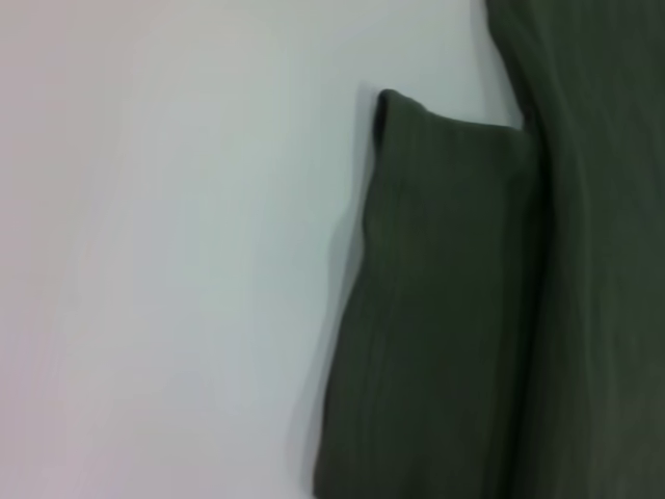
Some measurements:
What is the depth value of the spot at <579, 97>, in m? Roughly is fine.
0.33 meters

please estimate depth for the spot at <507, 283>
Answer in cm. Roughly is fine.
26 centimeters

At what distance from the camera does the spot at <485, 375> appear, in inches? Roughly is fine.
10 inches

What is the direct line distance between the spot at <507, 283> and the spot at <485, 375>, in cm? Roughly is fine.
4 centimeters

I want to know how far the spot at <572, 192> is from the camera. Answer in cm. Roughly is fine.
29 centimeters

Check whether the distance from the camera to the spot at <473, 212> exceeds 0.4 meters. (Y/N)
N

